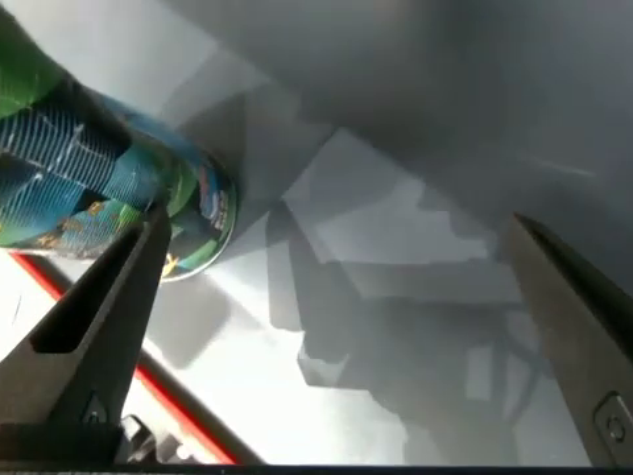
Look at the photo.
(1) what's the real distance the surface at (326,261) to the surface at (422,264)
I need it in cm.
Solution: 4.6 cm
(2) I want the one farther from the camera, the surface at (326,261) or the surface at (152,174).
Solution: the surface at (326,261)
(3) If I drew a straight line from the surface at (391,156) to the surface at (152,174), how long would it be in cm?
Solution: 12.1 cm
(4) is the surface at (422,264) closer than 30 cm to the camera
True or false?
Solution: true
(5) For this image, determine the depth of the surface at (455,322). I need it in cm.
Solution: 20.0 cm
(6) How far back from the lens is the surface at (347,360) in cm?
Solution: 20.2 cm
